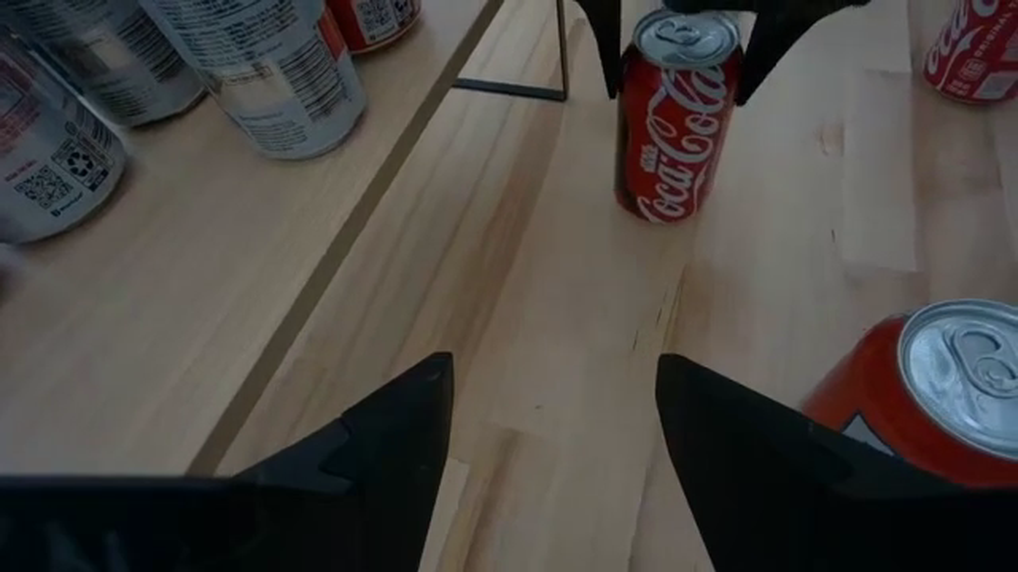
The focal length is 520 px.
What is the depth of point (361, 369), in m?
0.329
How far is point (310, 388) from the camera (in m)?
0.327
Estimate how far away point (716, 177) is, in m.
0.370
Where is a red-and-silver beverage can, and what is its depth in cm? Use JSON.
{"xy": [684, 54], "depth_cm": 26.2}
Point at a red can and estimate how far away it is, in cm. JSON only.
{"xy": [971, 72], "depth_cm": 35.7}
